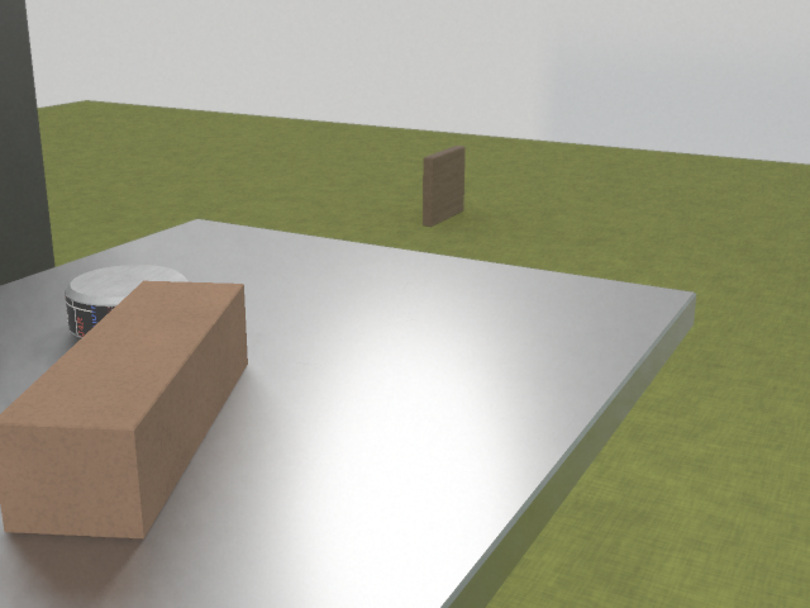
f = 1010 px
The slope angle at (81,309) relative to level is 90 degrees.
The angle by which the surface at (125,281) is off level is 0 degrees.
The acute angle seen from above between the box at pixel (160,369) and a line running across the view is 85 degrees.
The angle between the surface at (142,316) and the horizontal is 0 degrees.
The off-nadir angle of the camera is 71 degrees.
